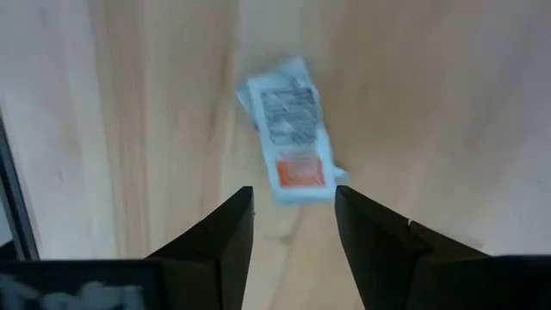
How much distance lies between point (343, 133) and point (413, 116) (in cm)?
2.8

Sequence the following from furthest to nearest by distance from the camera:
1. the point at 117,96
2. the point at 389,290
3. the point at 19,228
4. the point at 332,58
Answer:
1. the point at 19,228
2. the point at 117,96
3. the point at 332,58
4. the point at 389,290

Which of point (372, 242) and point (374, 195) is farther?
point (374, 195)

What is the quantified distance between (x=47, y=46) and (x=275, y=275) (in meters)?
0.169

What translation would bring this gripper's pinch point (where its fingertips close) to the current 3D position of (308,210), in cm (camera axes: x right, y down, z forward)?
(0.7, 1.0, 3.0)

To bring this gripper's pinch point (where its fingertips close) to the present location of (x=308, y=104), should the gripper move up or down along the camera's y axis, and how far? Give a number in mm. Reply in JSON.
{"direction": "up", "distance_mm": 38}

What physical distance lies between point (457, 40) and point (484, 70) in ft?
0.047

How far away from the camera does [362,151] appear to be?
121mm

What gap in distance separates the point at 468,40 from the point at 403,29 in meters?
0.022

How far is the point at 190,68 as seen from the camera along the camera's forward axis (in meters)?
0.124

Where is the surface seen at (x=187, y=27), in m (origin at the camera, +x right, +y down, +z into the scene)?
(-0.036, -0.052, 0.117)

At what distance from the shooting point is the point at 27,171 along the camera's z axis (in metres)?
0.176

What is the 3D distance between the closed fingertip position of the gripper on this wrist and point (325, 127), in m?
0.033

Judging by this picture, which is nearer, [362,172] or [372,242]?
[372,242]

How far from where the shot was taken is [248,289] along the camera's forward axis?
0.172 meters

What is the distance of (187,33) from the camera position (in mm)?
118

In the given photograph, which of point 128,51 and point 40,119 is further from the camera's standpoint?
point 40,119

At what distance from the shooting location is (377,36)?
0.103 meters

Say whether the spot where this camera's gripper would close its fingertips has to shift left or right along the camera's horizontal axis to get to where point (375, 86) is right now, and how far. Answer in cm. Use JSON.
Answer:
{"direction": "right", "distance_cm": 2.9}

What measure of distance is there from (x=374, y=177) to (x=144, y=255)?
6.00 inches

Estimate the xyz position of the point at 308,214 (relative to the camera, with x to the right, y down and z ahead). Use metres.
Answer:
(0.017, 0.031, 0.140)

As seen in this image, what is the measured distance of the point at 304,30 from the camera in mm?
107

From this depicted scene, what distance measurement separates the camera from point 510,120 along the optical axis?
0.339 ft

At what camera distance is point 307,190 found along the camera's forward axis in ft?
0.416

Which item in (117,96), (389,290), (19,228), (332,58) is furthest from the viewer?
(19,228)

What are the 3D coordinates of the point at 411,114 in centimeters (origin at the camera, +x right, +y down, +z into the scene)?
(5.5, -1.5, 11.1)

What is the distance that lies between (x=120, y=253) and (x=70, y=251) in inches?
1.77
